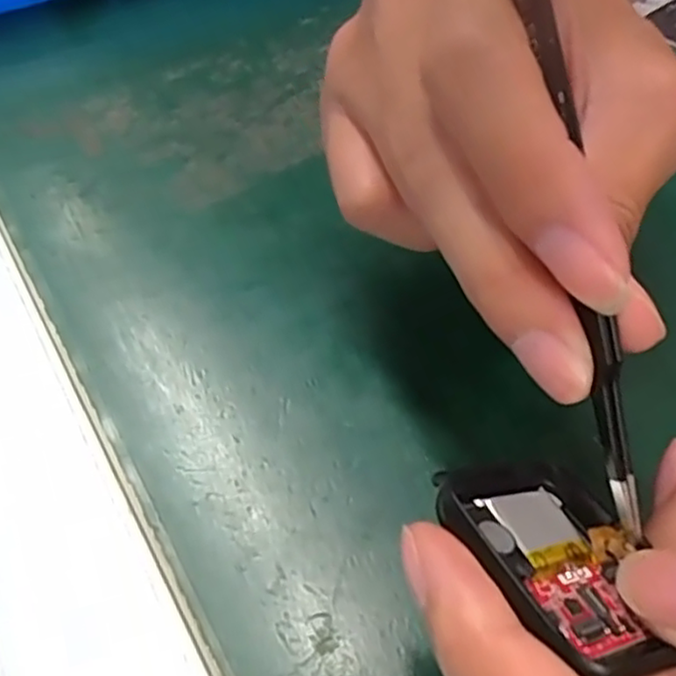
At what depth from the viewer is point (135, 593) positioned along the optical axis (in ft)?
0.556

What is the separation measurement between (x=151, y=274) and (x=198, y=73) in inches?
5.14

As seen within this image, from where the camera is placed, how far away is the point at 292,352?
213mm

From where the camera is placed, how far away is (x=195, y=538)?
178 mm

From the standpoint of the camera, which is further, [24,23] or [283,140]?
[24,23]

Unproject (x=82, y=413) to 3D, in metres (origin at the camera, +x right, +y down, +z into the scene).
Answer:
(-0.074, 0.022, 0.201)

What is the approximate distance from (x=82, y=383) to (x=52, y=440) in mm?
19

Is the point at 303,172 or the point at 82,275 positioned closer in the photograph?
the point at 82,275

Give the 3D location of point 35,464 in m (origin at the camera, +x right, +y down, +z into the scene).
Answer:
(-0.084, 0.035, 0.194)

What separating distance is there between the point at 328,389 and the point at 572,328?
8.9 centimetres

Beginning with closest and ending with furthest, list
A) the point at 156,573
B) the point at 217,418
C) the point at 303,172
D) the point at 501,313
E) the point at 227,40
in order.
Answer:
the point at 501,313, the point at 156,573, the point at 217,418, the point at 303,172, the point at 227,40

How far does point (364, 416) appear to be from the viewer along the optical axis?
19.8 centimetres

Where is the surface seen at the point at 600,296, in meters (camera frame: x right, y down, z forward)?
(0.047, -0.008, 0.122)

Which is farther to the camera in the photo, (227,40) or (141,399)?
(227,40)

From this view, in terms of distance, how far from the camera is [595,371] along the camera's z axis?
0.131 metres

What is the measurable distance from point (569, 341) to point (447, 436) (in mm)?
68

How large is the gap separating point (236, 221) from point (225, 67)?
10.6 cm

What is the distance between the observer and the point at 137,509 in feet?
0.601

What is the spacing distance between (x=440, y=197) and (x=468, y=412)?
0.081 m

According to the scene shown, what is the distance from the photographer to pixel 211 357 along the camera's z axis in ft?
0.695

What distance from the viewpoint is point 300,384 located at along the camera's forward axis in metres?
0.205

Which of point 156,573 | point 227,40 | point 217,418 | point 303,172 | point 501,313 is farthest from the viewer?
point 227,40

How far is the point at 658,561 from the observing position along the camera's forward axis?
0.405 feet
